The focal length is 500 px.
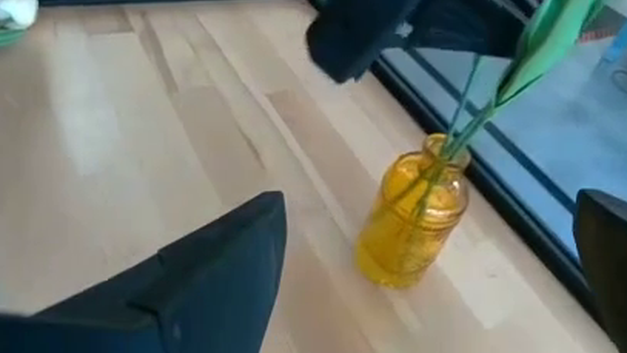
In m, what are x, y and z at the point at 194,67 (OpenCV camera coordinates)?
(-0.127, -0.120, 0.551)

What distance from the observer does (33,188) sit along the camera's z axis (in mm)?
412

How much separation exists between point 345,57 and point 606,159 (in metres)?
2.27

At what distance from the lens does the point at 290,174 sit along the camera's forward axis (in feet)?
1.55

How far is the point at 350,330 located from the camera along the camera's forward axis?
387 millimetres

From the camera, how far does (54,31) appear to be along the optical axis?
0.54 m

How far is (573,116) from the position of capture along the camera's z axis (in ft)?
7.41

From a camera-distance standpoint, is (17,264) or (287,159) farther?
(287,159)

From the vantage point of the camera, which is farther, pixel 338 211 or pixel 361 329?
pixel 338 211

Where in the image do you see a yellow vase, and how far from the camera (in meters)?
(410, 224), 0.357 meters

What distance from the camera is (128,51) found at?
54.6cm

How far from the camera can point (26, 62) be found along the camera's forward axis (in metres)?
0.51

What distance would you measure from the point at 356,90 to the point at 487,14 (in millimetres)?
359

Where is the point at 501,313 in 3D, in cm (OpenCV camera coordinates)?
(16.4, 11.9, 42.6)

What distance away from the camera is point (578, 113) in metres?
2.29

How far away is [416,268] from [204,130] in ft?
0.79

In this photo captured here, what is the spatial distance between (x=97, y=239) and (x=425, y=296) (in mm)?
260
